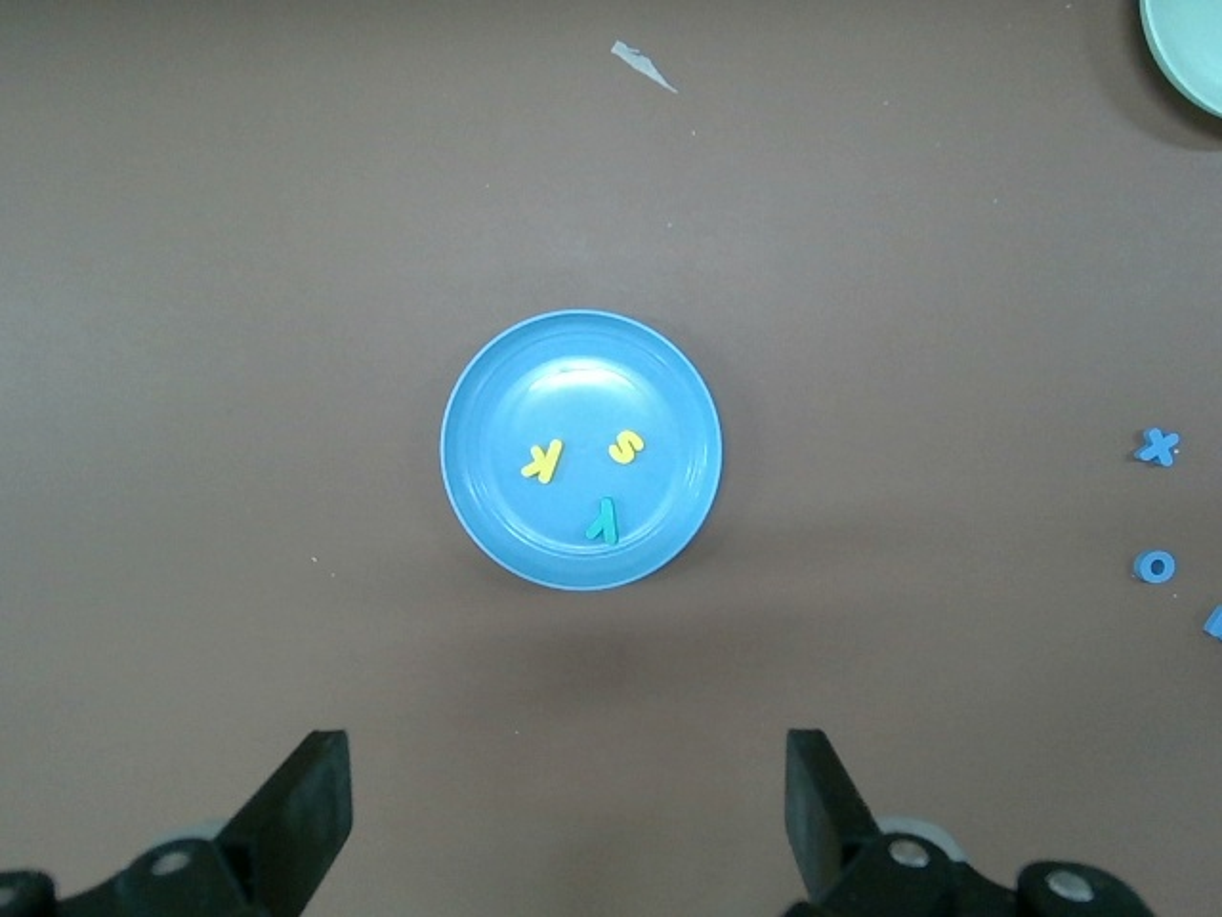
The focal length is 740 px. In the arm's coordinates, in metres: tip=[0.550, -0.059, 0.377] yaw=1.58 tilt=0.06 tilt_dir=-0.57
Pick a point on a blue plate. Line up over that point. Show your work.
Blue plate: at (579, 428)
Going straight down, the gripper lands at: (618, 483)
Error right in the image ≈ -0.028 m
Error up in the image ≈ 0.039 m
Image right, in the arm's axes = (cos(yaw), sin(yaw)) = (cos(1.58), sin(1.58)) = (-0.009, 1.000)
Image up, in the arm's axes = (-sin(yaw), cos(yaw)) = (-1.000, -0.009)
Move = error right × image right + error up × image up = -0.028 × (-0.009, 1.000) + 0.039 × (-1.000, -0.009) = (-0.039, -0.028) m
Goal = tip + move = (0.550, -0.059) + (-0.039, -0.028) = (0.511, -0.087) m
Length of the move = √((-0.039)² + (-0.028)²) = 0.048 m
Lined up to begin with (within 0.02 m)? 0.048 ≥ 0.02, so no
